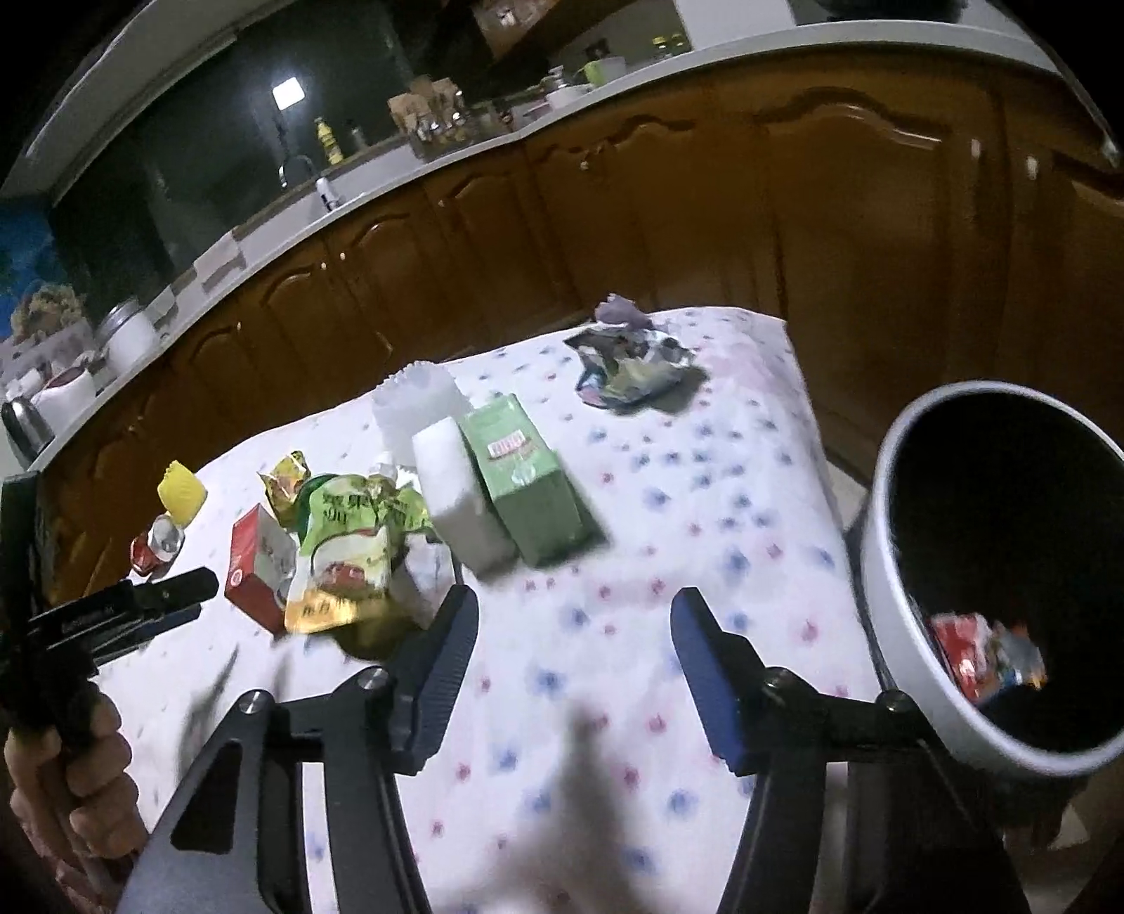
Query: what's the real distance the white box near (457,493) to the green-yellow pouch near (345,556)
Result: 0.067 metres
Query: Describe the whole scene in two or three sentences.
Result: A table with a white cloth holds empty packaging, including a green box, a red and white box and a green pouch. Black gripper jaws reach in from the bottom, a hand holds another black tool at the left, and an open bin stands at the right. Brown wooden cabinets and a cluttered kitchen counter fill the background.
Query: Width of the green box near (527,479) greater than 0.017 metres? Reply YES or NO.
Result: YES
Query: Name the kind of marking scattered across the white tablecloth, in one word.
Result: Spots
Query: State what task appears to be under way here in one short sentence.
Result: Someone seems to be clearing litter off a table into a bin using grippers.
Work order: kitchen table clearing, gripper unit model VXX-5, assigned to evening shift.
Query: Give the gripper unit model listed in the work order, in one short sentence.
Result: The gripper unit model is VXX-5.
